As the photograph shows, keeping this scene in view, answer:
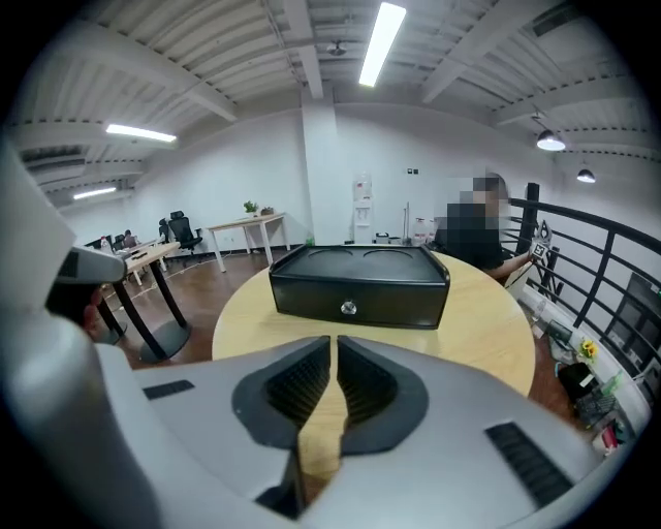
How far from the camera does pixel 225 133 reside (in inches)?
98.27

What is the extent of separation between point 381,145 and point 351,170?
795 mm

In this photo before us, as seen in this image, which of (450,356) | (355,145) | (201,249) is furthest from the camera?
(201,249)

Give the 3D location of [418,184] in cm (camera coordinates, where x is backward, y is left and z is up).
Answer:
(-271.7, -176.8, 158.3)

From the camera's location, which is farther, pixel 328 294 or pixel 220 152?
pixel 220 152

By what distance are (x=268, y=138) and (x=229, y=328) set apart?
372.5 cm

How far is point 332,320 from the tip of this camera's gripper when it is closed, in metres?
0.139

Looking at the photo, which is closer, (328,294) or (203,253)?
(328,294)

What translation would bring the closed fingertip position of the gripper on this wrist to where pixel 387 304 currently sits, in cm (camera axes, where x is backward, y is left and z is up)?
(-9.8, -8.5, -0.4)

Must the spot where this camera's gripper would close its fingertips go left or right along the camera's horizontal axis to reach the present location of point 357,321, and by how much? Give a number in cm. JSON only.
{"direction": "right", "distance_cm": 4.8}

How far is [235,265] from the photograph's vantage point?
2819 millimetres

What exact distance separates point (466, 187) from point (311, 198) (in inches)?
130.54

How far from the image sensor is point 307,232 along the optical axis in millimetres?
3329

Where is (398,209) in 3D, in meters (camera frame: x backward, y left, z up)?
(-2.945, -1.363, 1.092)

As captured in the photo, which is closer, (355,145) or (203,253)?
(355,145)

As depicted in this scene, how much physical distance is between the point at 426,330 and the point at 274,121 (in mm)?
3956

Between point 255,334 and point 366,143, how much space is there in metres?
3.440

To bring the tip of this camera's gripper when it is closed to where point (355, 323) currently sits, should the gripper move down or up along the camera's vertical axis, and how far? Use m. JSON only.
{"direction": "down", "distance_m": 0.041}

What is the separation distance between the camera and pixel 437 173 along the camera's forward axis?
2.570 meters

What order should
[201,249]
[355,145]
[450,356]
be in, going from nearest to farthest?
1. [450,356]
2. [355,145]
3. [201,249]

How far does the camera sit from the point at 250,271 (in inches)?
99.08

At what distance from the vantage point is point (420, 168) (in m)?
2.595

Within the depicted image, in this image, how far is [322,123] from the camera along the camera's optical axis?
228.1cm

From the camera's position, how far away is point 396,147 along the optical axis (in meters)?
2.503

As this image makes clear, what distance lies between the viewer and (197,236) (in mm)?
3430

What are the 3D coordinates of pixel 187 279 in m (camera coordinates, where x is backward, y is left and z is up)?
(-2.318, 2.702, -0.314)

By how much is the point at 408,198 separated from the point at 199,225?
5.057 m
